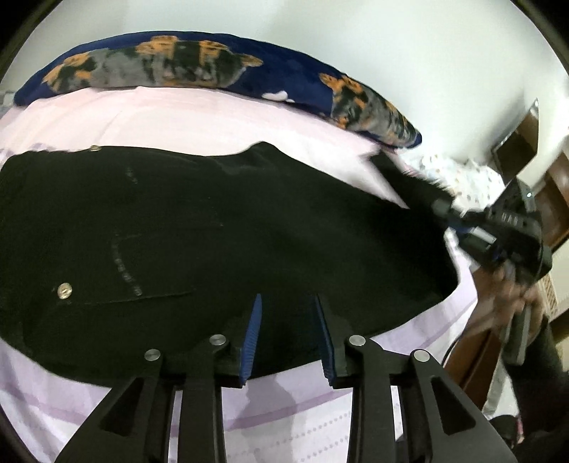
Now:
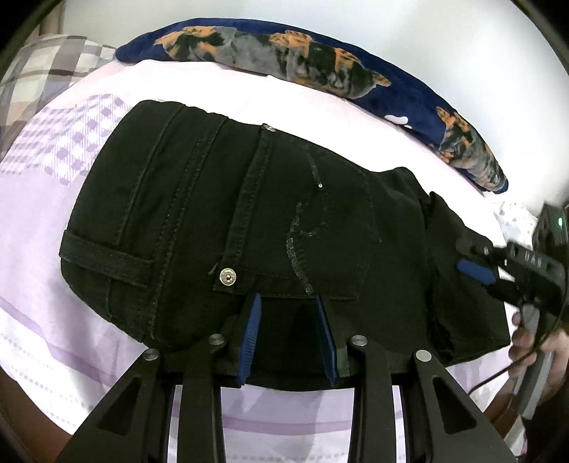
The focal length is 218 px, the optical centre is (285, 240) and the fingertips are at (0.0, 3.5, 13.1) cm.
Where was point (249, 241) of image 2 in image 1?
[79, 257]
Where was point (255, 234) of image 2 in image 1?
[84, 250]
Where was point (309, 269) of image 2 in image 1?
[134, 272]
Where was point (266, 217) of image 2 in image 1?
[93, 236]
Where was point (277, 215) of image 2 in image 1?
[101, 228]
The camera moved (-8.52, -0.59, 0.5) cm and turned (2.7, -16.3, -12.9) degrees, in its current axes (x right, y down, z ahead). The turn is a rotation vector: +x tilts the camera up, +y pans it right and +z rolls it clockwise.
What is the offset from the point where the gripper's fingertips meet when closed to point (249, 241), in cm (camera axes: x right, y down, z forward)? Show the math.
Same point in image 1: (79, 257)
Lens distortion: too large to triangulate
Depth by eye ≈ 12.7 cm
Right of the camera = (x - centre x) · depth / focal length = (249 - 285) · 12.7 / 218 = -2.1 cm
Down from the camera = (y - centre y) · depth / focal length = (241 - 240) · 12.7 / 218 = 0.1 cm
Offset = (right, down, depth) - fingertips = (-2.1, 0.1, 12.7) - (0.0, 3.5, 13.1) = (-2.1, -3.4, -0.4) cm
If I closed now, would that point be between the fingertips? no
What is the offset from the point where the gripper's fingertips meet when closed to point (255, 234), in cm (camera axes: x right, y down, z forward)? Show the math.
Same point in image 1: (84, 250)
Lens distortion: too large to triangulate
Depth by eye ≈ 12.9 cm
Right of the camera = (x - centre x) · depth / focal length = (255 - 285) · 12.9 / 218 = -1.8 cm
Down from the camera = (y - centre y) · depth / focal length = (234 - 240) · 12.9 / 218 = -0.4 cm
Offset = (right, down, depth) - fingertips = (-1.8, -0.4, 12.9) - (0.0, 3.5, 13.1) = (-1.8, -3.9, -0.2) cm
If I closed now, would that point be between the fingertips? no
